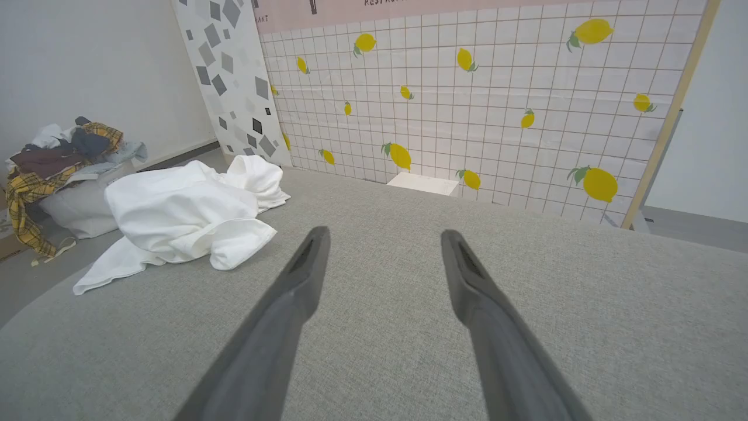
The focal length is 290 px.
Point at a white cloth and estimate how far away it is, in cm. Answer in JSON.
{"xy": [185, 208], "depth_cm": 31.8}
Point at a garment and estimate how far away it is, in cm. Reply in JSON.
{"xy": [58, 158], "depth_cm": 102.3}
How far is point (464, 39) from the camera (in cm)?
75.0
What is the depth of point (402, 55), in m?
0.853
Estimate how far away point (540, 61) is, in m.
0.689
